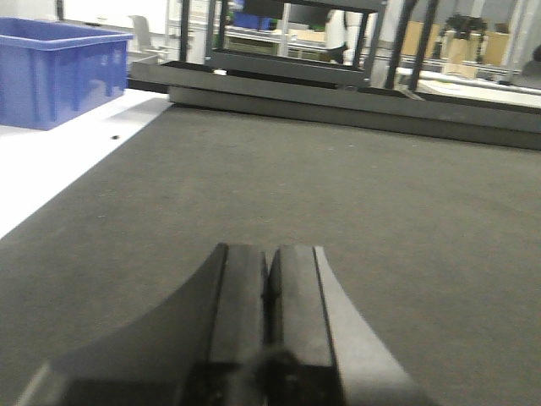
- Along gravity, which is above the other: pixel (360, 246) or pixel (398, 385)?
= pixel (398, 385)
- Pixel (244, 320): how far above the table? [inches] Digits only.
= 6.2
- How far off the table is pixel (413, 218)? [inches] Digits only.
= 0.0
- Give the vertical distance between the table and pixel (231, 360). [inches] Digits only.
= 6.3
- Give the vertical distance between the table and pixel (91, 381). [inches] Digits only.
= 6.5
